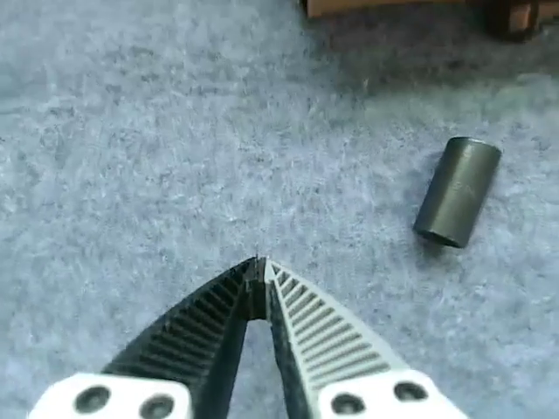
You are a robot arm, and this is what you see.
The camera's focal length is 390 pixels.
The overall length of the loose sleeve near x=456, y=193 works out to 3.3 cm.
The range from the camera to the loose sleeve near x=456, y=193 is 12.1 cm.
